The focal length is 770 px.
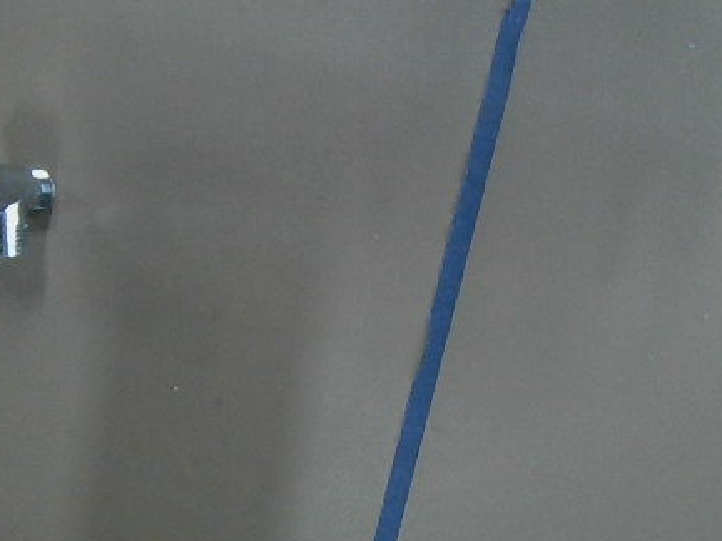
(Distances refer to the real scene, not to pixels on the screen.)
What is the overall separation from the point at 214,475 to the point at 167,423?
0.102 ft

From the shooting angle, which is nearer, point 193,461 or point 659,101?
point 659,101

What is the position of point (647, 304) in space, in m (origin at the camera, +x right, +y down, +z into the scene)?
(0.122, 0.015, 0.324)

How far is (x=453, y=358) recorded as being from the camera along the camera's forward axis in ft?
1.091

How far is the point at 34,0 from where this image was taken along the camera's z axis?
336 mm

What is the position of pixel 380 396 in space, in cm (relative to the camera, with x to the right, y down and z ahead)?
(0.8, 5.5, 33.6)

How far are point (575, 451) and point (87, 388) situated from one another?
21.7cm

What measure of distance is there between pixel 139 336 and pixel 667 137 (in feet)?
0.791

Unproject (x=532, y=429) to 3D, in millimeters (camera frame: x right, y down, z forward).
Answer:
(74, 69, 332)

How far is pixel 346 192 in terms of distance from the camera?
0.331 m

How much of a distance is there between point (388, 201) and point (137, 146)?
11.0 cm

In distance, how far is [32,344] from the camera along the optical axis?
1.138 feet

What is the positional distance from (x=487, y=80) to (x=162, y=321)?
17.3 cm

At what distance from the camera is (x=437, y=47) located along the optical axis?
0.324 metres

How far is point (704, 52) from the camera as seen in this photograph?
0.315m

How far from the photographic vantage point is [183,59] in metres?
0.333

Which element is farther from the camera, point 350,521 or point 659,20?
point 350,521

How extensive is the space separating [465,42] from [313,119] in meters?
0.071

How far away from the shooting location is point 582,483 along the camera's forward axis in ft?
1.089

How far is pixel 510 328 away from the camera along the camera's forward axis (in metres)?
0.330
